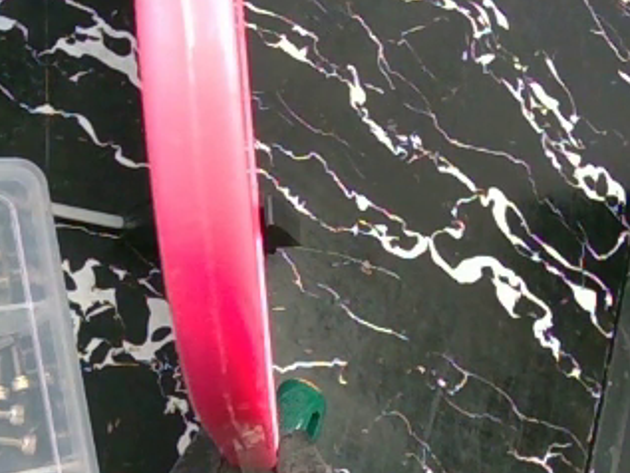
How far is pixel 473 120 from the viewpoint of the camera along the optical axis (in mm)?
477

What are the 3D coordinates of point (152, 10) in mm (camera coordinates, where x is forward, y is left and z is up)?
(88, 16, 22)

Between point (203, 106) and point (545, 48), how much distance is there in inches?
18.78

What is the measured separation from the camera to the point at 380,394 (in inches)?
15.19

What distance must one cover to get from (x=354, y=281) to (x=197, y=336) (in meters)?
0.304

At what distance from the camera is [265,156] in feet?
1.279

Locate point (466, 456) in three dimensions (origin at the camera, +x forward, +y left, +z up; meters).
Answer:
(0.404, -0.072, -0.105)

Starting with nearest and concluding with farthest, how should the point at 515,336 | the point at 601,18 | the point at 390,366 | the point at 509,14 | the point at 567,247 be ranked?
the point at 390,366 → the point at 515,336 → the point at 567,247 → the point at 509,14 → the point at 601,18

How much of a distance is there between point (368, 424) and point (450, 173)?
5.71 inches

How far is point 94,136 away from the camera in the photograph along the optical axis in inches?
13.61

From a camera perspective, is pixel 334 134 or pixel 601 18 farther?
pixel 601 18

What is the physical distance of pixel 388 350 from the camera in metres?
0.396

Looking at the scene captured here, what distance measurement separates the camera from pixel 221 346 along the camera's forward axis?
0.313 feet

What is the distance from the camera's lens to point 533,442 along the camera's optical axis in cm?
43.2

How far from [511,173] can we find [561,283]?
0.216 feet

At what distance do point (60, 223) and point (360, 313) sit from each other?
0.142 m

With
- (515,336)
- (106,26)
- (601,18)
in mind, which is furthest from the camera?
(601,18)

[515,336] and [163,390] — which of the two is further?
[515,336]

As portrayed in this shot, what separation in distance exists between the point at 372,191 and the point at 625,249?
18.8 centimetres

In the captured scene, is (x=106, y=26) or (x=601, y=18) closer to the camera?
(x=106, y=26)

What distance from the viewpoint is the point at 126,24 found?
370mm

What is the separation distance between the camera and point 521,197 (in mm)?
480

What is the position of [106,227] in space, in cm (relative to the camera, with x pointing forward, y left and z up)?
(33.6, 8.2, 0.3)
